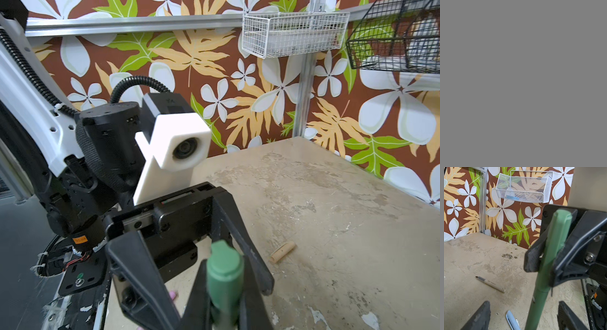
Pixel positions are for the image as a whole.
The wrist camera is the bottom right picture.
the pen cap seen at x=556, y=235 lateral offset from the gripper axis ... Right by 2.2 cm.
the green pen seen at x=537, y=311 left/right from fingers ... Right by 1.2 cm.
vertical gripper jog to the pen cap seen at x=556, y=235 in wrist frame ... Up by 6.3 cm.
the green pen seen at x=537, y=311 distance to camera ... 9.0 cm.
